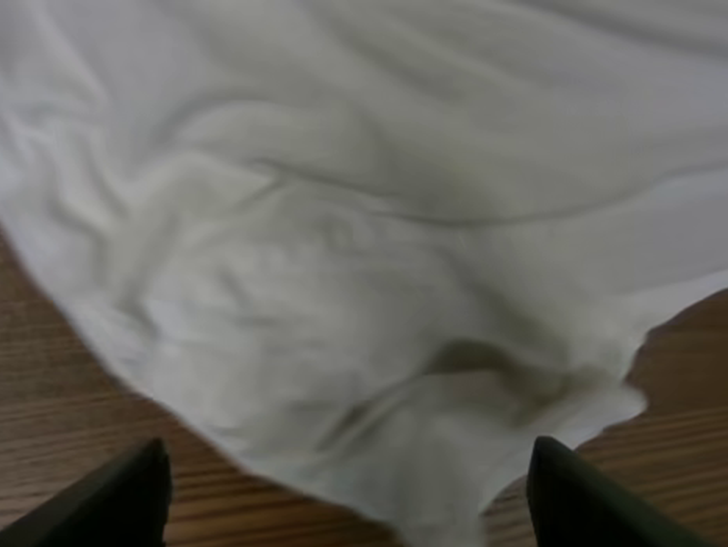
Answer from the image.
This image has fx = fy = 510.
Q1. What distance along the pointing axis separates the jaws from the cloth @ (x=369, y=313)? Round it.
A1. 0.11 m.

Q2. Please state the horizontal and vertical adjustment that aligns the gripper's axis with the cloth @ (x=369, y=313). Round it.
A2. 0.01 m right / 0.03 m down.

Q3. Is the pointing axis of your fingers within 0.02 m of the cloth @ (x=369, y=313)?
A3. No.

